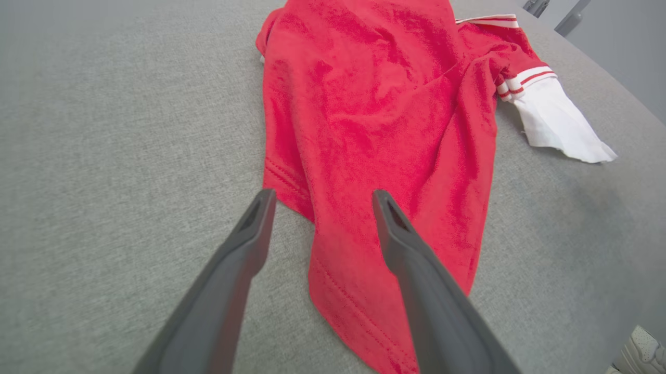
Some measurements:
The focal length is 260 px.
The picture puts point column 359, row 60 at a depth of 227 millimeters.
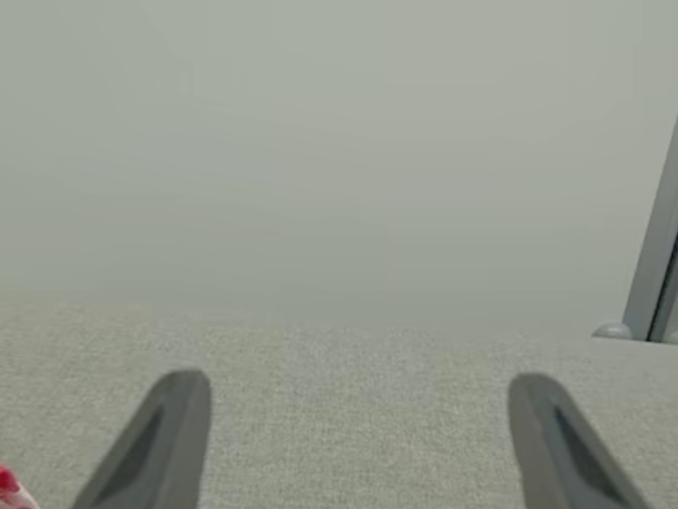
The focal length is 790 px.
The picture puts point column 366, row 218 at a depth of 742 millimeters.
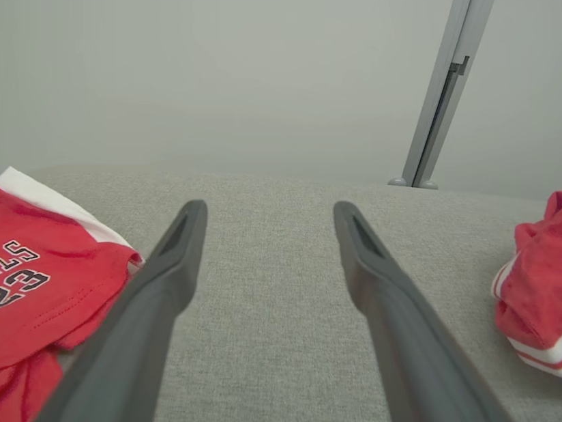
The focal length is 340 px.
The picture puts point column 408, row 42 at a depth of 591 millimeters.
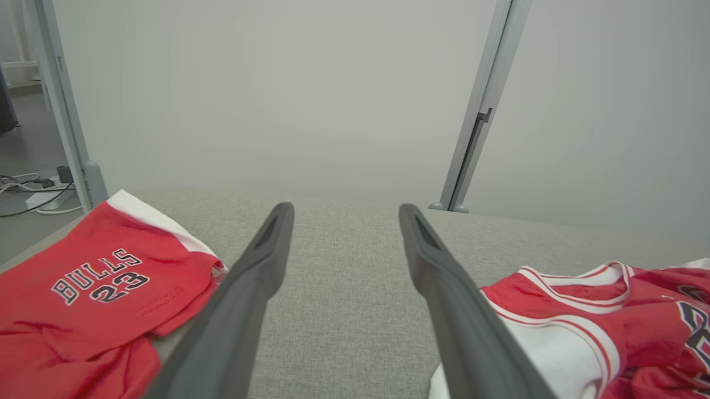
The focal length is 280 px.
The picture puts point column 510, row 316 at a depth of 247 millimeters.
